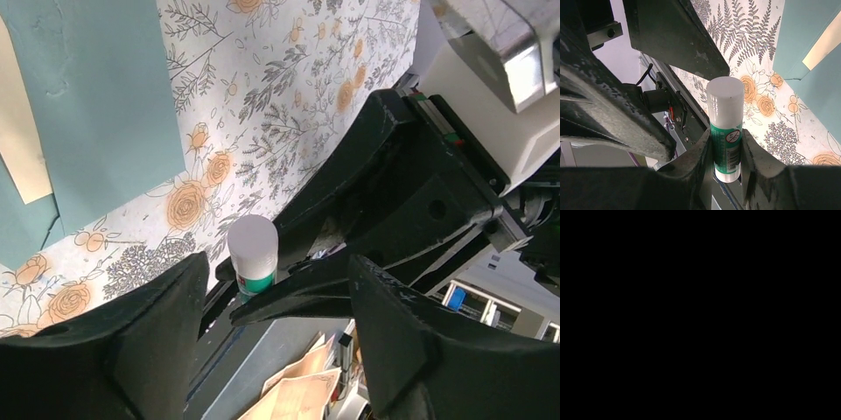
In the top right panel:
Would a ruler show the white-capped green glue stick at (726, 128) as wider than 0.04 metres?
no
